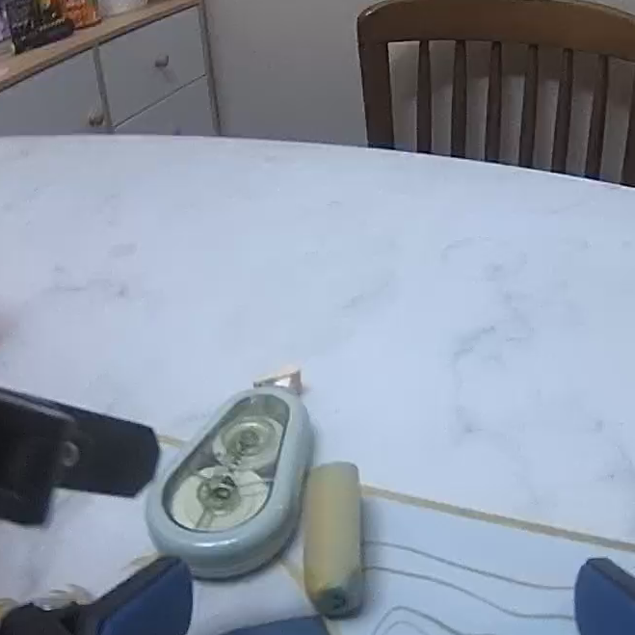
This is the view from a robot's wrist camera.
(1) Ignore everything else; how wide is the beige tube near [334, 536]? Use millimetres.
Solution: 19 mm
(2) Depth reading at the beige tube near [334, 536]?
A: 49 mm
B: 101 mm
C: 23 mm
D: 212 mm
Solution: D
